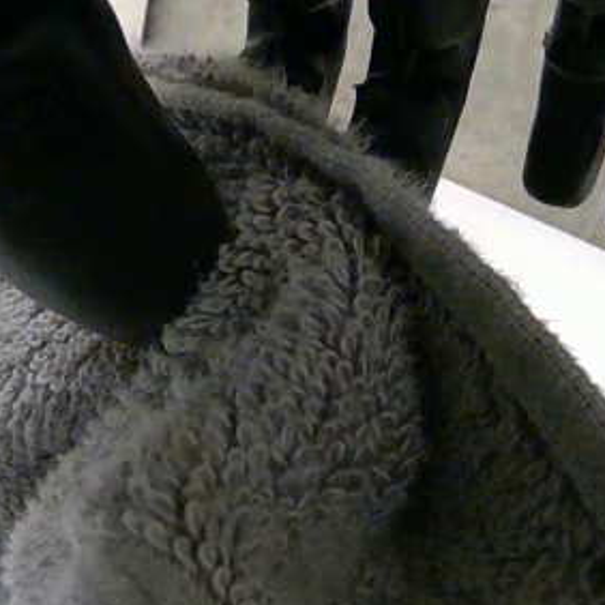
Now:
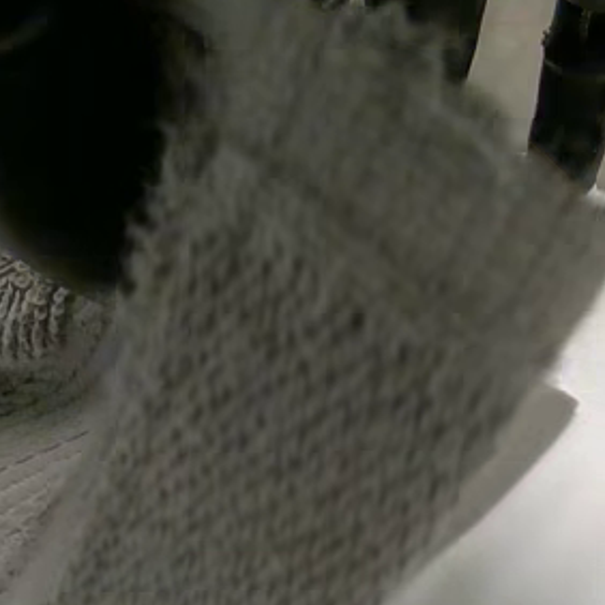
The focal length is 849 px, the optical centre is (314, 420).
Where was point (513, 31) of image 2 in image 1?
out of view
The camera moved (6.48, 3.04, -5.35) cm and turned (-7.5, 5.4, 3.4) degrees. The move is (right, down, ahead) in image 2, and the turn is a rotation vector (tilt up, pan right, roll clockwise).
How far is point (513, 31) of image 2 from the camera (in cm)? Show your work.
Same point in image 1: out of view, so can't triangulate
Estimated depth ≈ 66.2 cm
